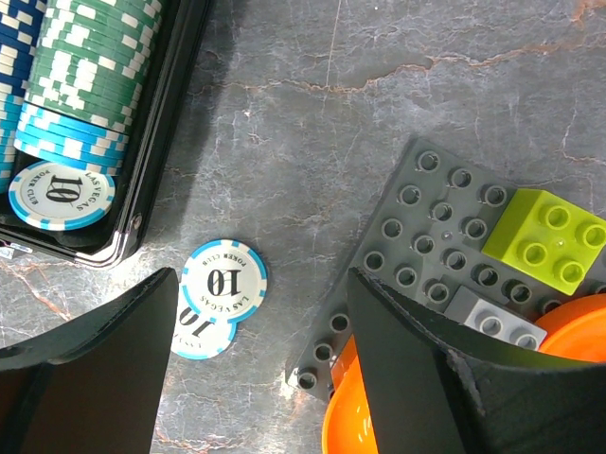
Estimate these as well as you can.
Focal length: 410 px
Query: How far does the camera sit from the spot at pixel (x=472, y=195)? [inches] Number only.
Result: 7.2
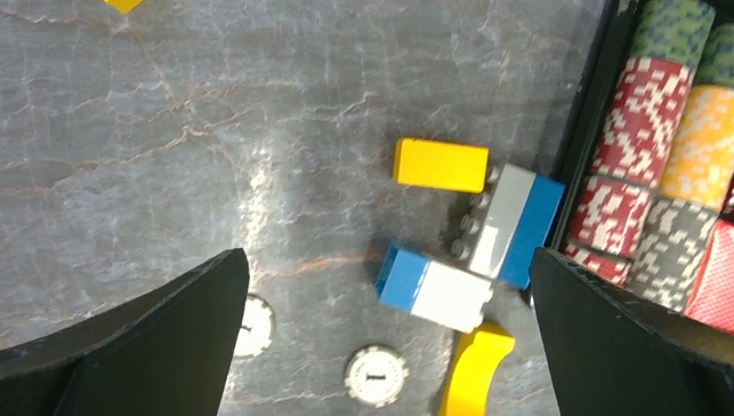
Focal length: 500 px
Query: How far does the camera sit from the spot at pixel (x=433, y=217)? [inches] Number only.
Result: 12.0
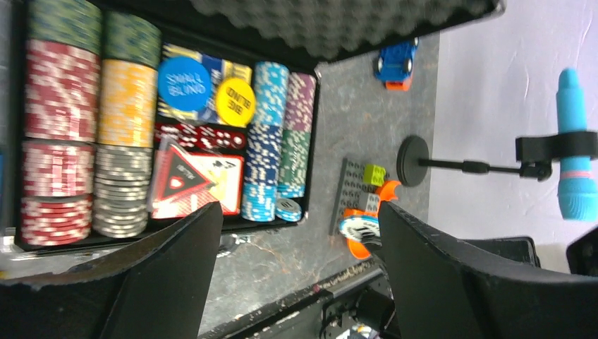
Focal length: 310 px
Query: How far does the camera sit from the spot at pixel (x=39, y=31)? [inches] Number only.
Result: 8.2
